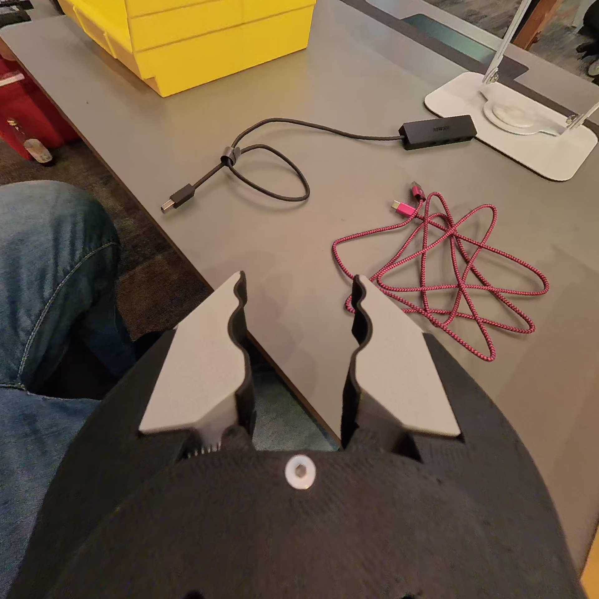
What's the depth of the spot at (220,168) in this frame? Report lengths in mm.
Looks like 267 millimetres.
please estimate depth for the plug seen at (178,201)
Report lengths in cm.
Maybe 24.1 centimetres.
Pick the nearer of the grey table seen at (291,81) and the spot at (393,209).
The spot at (393,209), it seems.
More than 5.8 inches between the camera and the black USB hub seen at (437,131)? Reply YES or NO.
YES
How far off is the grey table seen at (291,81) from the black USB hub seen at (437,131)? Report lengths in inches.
Roughly 8.8 inches in a straight line.
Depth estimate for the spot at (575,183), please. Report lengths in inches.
Estimated at 12.9 inches.
